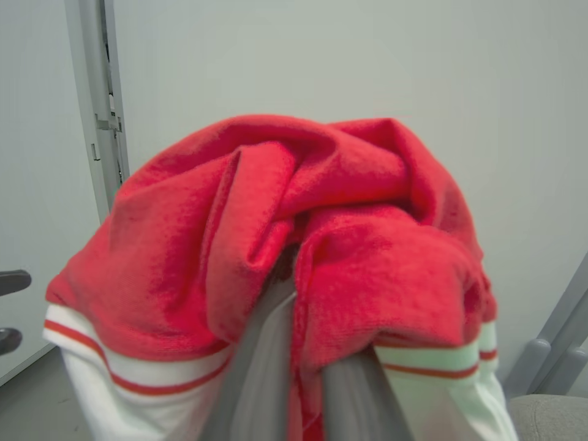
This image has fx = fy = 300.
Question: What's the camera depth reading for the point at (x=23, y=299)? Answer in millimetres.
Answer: approx. 536mm

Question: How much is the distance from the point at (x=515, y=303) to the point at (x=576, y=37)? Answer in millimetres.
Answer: approx. 445mm

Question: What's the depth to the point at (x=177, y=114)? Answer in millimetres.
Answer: approx. 637mm

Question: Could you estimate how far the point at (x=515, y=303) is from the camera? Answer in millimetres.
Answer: approx. 558mm

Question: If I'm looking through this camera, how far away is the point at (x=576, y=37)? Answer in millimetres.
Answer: approx. 394mm

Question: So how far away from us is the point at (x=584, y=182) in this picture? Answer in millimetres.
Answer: approx. 459mm

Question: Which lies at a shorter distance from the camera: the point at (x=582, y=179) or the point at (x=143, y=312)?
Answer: the point at (x=143, y=312)

